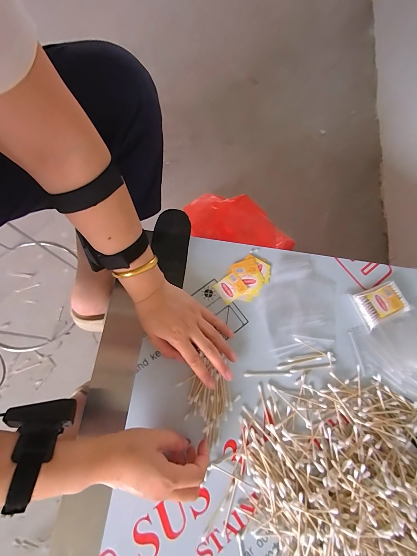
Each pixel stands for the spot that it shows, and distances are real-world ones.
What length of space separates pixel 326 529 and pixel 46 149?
0.522 m

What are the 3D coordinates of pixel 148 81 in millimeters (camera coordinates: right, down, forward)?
(-76, -248, 344)

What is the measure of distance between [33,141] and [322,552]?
1.786ft

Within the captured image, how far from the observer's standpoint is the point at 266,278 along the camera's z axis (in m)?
0.453

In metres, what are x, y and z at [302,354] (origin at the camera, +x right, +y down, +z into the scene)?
(0.145, 0.119, 0.420)

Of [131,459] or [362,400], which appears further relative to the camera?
[362,400]

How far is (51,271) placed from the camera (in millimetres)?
890

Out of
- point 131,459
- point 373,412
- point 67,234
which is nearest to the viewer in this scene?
point 131,459

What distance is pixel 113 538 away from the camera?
0.349 meters

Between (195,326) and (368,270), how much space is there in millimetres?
320

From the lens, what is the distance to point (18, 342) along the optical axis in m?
0.823

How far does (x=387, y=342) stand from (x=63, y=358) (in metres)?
0.842

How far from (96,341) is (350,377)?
2.341ft

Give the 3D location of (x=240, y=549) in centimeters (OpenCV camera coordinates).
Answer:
(4.1, 34.9, 34.9)

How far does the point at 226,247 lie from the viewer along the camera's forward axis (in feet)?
1.542

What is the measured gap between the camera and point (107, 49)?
0.321 meters

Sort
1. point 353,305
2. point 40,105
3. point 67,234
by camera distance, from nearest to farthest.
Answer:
point 40,105, point 353,305, point 67,234

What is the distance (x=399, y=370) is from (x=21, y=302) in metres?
0.993

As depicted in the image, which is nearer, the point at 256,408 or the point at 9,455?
the point at 9,455

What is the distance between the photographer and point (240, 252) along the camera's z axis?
46.6cm

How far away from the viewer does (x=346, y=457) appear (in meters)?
0.370

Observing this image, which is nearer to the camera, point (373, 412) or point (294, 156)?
point (373, 412)

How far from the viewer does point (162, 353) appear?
1.317 ft
